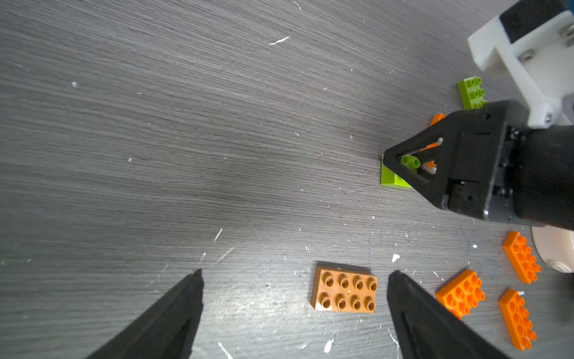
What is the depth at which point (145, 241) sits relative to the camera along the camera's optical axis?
0.142m

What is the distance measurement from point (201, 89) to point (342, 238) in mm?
180

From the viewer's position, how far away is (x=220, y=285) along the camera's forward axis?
0.156 metres

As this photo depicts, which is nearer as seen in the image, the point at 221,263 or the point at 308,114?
the point at 221,263

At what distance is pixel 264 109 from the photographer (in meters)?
0.183

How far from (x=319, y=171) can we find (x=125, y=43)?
182 millimetres

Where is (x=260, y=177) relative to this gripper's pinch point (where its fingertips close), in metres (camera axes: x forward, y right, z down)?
(0.080, -0.027, -0.047)

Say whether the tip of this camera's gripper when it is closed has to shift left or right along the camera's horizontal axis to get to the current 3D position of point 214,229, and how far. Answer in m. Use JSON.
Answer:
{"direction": "left", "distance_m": 0.061}

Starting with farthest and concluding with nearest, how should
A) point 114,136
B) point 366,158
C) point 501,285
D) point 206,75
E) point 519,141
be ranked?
point 501,285, point 366,158, point 206,75, point 114,136, point 519,141

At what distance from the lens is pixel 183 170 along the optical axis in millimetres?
155

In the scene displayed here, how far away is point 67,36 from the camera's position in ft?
0.453

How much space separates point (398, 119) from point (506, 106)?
131mm

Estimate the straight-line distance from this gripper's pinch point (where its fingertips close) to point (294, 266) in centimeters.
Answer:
8.8

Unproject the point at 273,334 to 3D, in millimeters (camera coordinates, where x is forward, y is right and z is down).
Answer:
(167, -14, 125)

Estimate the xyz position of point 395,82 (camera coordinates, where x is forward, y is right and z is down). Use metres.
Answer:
(0.245, 0.127, -0.104)

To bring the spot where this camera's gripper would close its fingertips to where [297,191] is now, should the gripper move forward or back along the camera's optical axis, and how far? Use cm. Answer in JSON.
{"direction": "forward", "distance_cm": 9.1}

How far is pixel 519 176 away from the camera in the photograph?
0.115 metres

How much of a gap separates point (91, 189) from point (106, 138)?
3.4 cm

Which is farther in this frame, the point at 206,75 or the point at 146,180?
the point at 206,75

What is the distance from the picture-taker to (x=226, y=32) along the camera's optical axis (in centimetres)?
17.7

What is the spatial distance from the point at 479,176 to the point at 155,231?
8.37 inches

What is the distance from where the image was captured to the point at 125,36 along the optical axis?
0.150m

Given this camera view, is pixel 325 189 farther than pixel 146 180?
Yes

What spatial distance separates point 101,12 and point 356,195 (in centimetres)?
25.3

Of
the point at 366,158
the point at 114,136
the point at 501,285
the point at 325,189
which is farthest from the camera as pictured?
the point at 501,285

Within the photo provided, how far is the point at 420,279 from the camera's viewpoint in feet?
0.748

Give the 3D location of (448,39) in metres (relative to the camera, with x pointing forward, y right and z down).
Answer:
(0.292, 0.230, -0.182)
